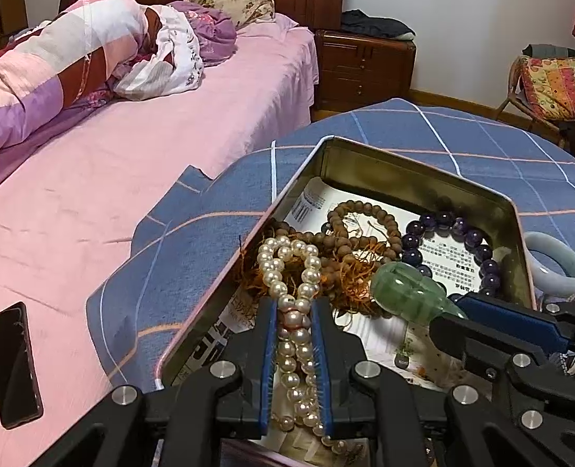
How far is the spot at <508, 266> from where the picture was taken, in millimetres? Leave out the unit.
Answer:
172
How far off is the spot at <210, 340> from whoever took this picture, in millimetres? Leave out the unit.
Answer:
137
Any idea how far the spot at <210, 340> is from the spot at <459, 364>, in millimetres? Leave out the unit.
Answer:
130
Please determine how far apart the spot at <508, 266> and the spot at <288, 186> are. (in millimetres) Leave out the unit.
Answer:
149
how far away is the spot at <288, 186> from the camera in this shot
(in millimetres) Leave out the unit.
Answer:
171
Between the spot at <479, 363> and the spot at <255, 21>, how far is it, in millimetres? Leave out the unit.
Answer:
1641
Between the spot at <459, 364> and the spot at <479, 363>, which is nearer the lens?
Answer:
spot at <479, 363>
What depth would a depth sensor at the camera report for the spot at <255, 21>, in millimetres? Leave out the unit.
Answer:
1315
